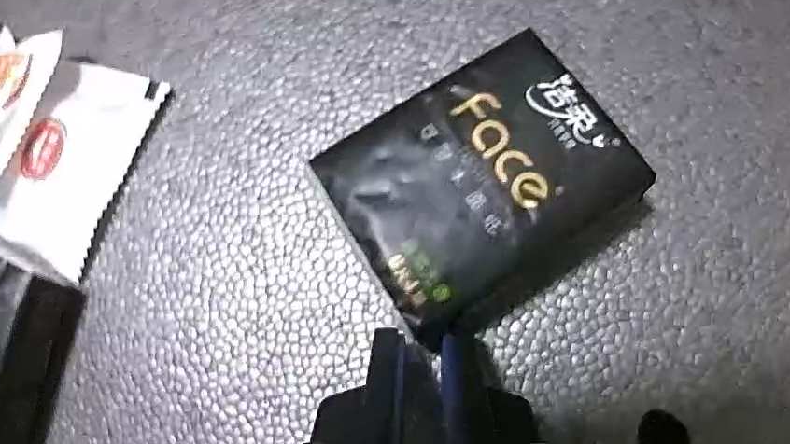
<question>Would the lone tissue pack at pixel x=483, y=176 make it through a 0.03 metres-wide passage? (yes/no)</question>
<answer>No.</answer>
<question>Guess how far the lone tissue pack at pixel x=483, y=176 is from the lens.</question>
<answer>About 0.122 metres.</answer>
